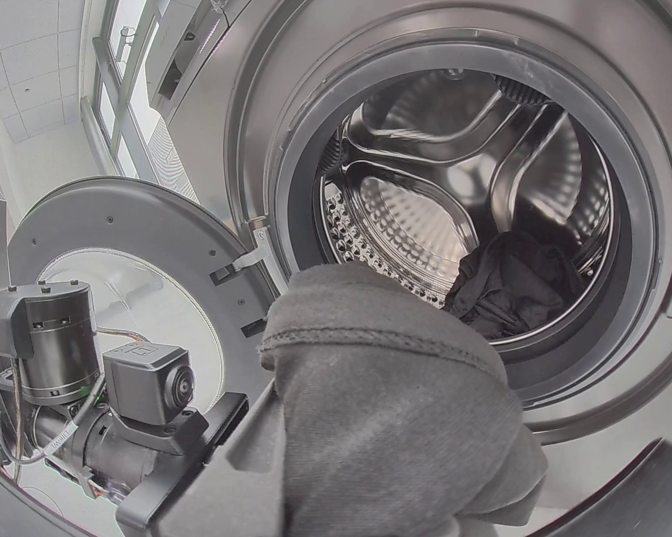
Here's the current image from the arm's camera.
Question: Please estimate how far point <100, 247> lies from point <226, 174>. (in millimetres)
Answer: About 173 millimetres apart.

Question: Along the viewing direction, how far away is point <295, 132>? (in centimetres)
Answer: 18.3 centimetres or so.

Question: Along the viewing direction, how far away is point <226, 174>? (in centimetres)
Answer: Around 25.5 centimetres.

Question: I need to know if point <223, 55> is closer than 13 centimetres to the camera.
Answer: Nope.

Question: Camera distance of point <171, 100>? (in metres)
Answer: Point <171, 100> sits about 0.237 metres away.

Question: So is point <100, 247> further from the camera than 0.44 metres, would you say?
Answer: Nope.

